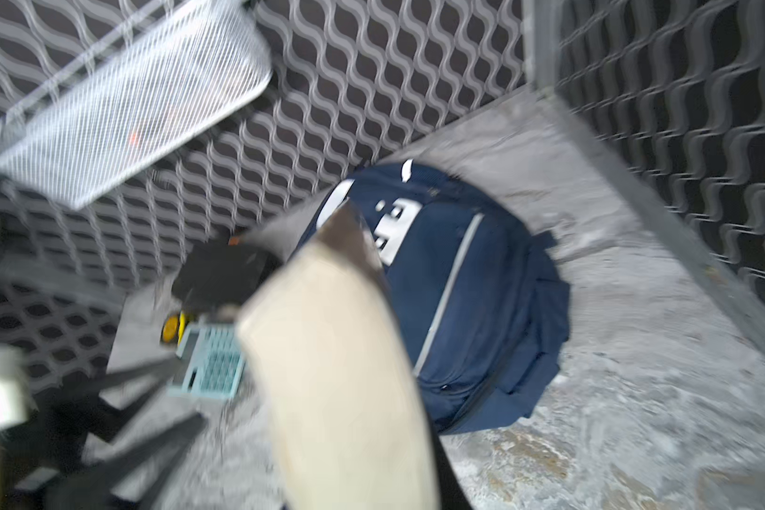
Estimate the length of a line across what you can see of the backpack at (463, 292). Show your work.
True span ≈ 47.6 cm
Edge pixels: (370, 167), (541, 395)
Apparent span = √((541 − 370)² + (395 − 167)²) = 285 px
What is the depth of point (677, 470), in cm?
32.5
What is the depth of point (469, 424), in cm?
40.7
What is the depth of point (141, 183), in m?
0.672
